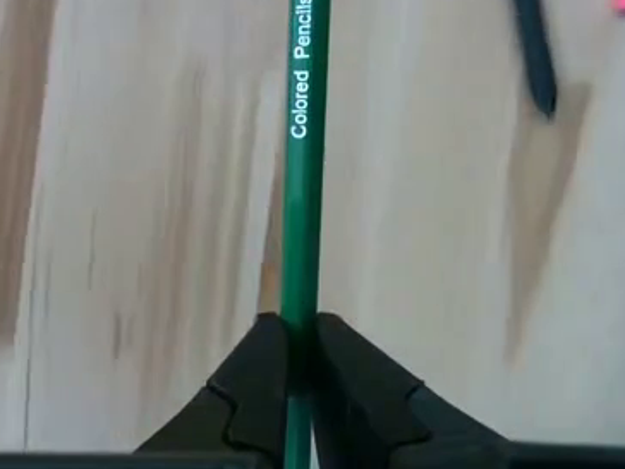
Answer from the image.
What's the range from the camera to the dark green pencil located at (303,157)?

9.5cm.

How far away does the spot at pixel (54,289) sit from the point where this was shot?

19.6cm.

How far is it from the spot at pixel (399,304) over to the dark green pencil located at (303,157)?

14.0cm.

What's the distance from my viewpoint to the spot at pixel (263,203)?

21.2cm.

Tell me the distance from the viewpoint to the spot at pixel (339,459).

7.7cm.

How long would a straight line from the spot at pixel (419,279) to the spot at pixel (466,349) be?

3.5cm.

